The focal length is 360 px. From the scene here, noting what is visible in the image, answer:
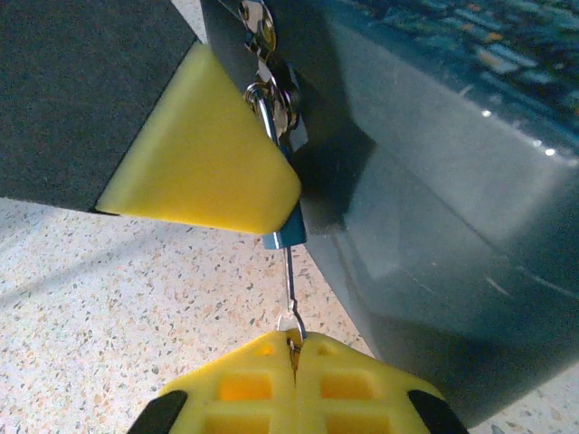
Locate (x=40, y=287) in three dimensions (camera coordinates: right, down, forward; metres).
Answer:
(-0.163, 0.043, 0.227)

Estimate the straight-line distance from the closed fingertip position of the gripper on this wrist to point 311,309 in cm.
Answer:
6.2

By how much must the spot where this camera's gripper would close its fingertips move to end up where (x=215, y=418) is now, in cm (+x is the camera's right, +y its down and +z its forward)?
(-1.4, -0.1, -3.4)

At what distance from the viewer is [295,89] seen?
0.086m

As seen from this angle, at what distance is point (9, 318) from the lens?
22.2cm

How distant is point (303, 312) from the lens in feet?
0.509

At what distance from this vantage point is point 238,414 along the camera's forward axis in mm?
59

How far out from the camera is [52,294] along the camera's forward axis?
0.220 meters

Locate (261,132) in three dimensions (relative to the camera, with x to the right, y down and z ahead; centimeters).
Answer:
(-0.6, -1.8, 7.0)

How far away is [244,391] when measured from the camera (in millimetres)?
73

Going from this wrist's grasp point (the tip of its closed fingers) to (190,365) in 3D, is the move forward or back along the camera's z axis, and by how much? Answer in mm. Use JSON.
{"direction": "forward", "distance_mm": 67}

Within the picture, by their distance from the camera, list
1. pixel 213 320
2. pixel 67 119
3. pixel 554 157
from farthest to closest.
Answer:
pixel 213 320 → pixel 67 119 → pixel 554 157

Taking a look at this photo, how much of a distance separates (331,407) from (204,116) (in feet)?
0.179

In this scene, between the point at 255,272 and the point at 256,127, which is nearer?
the point at 256,127

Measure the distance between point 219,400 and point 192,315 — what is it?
120 mm

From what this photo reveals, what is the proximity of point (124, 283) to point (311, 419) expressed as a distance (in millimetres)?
177

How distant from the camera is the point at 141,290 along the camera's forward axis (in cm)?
19.5

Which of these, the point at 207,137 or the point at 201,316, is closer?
the point at 207,137

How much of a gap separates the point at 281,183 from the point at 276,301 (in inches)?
3.75

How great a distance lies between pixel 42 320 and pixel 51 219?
8.8cm

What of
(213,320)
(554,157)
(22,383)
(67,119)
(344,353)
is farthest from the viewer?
(22,383)

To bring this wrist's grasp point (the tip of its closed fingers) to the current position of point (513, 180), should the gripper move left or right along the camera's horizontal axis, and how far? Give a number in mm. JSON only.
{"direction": "right", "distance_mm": 23}

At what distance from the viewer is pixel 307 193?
114 mm

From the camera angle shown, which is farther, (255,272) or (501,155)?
(255,272)

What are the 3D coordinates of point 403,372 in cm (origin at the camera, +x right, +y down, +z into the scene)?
(2.2, 3.0, 7.0)

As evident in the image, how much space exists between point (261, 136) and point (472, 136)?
41 mm

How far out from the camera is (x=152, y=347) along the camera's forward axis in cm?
17.3
